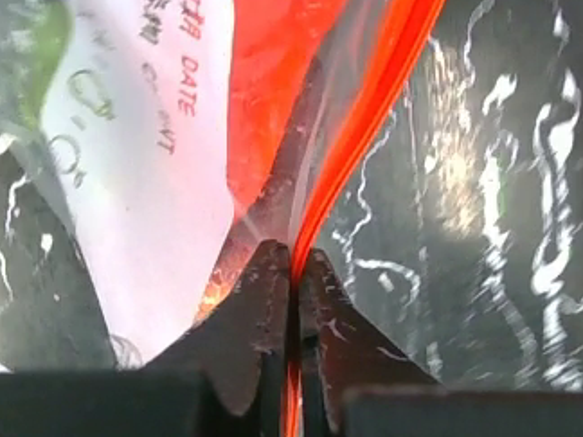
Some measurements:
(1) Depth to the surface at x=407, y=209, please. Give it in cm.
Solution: 36.2cm from the camera.
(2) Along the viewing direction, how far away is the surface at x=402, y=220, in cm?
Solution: 36.2cm, roughly.
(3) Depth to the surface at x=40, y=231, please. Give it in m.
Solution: The depth is 0.314m.
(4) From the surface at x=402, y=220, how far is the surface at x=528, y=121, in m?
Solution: I get 0.088m.
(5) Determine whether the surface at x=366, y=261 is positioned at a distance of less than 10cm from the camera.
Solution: No
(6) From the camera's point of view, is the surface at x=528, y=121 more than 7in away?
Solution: Yes
